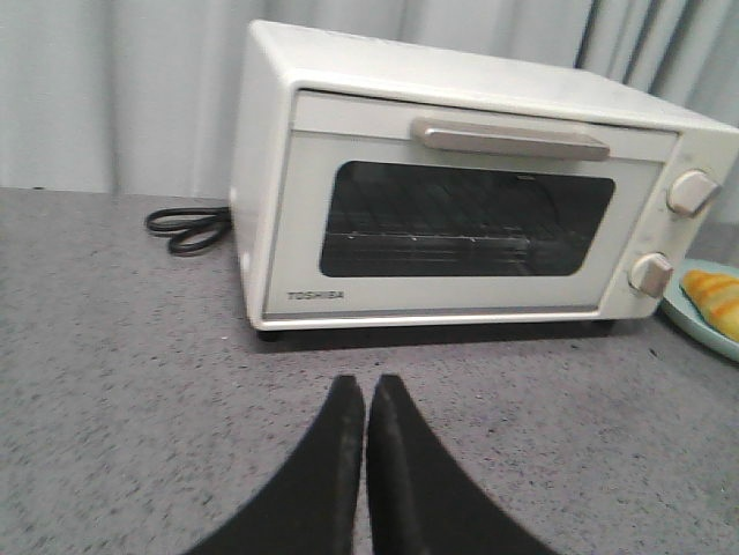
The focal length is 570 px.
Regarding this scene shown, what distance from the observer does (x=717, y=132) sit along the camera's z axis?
42.2cm

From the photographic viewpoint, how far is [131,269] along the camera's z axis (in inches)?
18.66

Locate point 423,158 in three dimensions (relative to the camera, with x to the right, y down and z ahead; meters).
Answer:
(0.034, -0.061, 0.366)

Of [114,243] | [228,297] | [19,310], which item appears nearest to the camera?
[19,310]

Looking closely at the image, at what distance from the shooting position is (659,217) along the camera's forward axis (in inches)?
17.68

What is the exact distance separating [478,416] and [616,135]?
0.711ft

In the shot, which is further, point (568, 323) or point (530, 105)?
point (568, 323)

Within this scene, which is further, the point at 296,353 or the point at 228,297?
the point at 228,297

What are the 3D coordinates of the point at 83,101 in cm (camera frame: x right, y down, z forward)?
(-27.1, -14.5, 54.2)

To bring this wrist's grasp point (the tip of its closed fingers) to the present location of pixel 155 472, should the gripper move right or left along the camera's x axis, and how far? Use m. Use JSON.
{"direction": "left", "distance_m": 0.116}

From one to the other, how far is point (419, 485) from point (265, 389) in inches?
12.66

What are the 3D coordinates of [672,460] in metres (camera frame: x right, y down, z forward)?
(0.208, 0.142, 0.396)

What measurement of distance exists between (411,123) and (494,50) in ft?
1.085

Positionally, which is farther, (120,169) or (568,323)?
(120,169)

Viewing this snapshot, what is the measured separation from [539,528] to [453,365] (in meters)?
0.136

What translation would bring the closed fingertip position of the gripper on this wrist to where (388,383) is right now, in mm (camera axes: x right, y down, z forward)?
(4, -9, -10)

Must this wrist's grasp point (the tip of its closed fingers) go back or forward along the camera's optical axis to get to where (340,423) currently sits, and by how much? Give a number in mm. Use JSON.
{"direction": "back", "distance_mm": 26}

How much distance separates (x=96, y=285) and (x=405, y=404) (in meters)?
0.412

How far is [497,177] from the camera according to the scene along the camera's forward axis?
0.389 meters

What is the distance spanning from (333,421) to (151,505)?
24.9 cm

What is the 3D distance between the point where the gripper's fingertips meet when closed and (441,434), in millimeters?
277

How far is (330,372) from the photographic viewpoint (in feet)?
1.334

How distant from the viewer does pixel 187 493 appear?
0.303 m

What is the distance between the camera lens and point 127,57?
543 mm

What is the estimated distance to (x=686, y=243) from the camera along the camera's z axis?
0.471m

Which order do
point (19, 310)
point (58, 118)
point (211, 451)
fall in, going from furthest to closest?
point (58, 118), point (19, 310), point (211, 451)

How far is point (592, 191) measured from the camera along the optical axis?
41.8 centimetres
